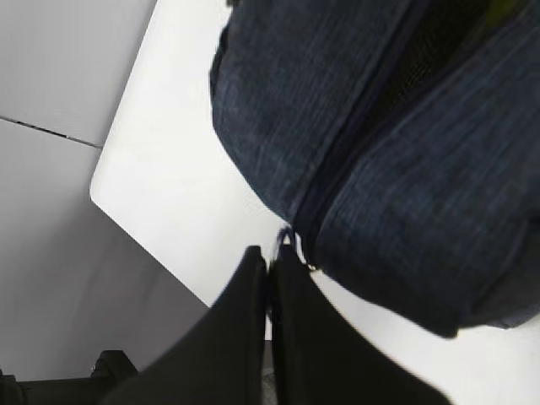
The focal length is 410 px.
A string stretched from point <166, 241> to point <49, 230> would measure 271 mm.
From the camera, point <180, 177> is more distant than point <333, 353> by 434 mm.
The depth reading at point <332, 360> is 66 mm.
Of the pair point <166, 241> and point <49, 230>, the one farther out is point <49, 230>.
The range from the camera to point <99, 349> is 751 mm.
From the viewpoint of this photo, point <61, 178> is 649 mm away.
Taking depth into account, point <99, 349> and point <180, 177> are 441 mm apart.
